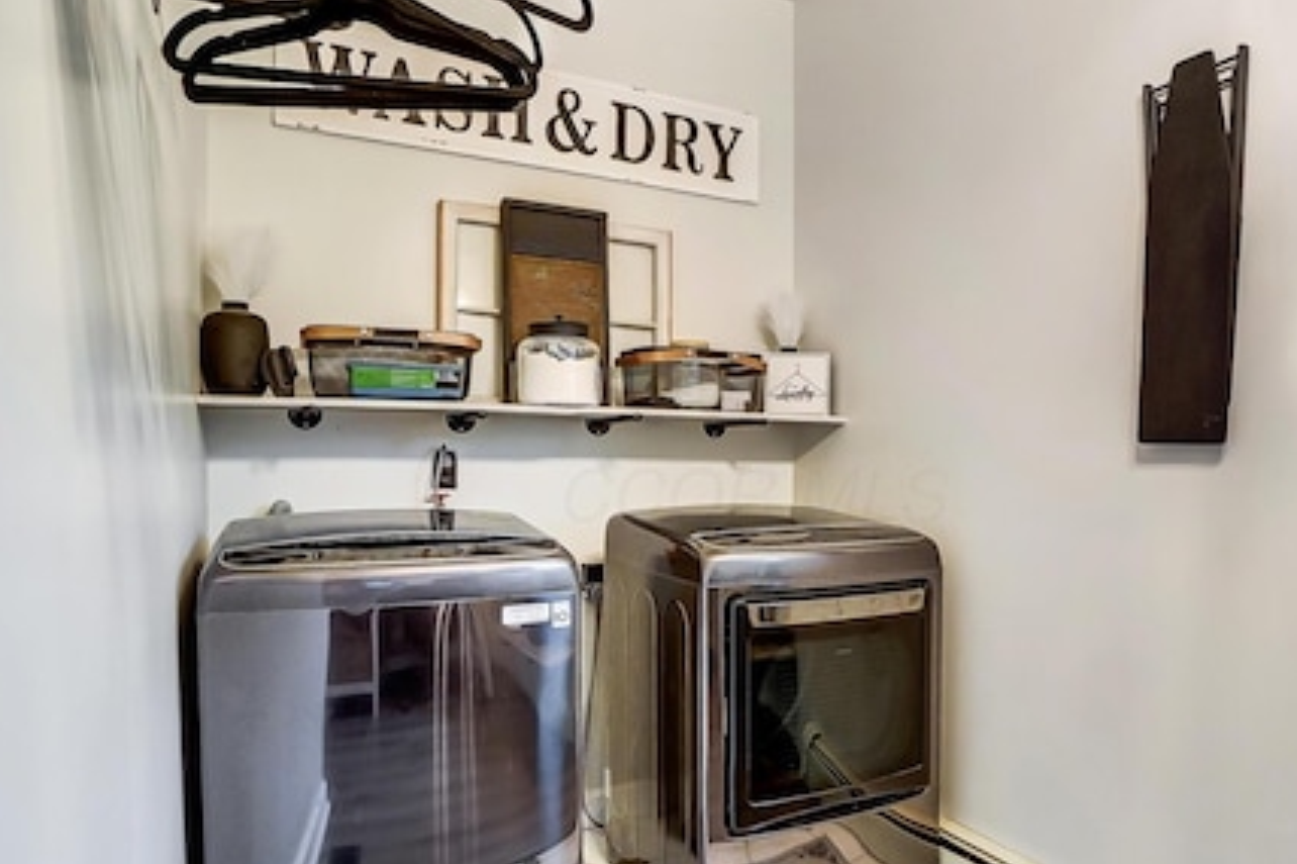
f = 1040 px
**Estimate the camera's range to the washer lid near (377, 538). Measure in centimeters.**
184.5

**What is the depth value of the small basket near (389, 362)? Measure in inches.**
84.2

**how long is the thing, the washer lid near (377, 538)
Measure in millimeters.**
600

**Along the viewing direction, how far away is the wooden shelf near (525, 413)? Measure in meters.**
2.356

